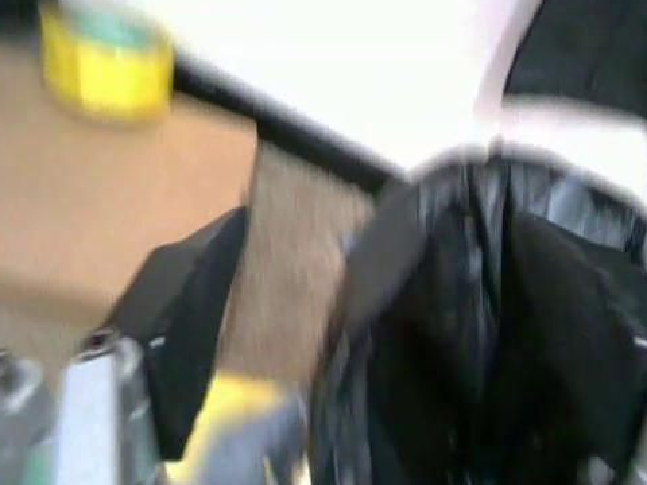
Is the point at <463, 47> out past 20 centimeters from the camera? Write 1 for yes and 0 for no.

1

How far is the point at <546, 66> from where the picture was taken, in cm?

34.3 centimeters.

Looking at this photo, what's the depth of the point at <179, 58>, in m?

0.497 meters.

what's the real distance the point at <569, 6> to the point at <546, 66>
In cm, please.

4.0 centimeters.

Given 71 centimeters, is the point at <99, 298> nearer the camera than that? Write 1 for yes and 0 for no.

1

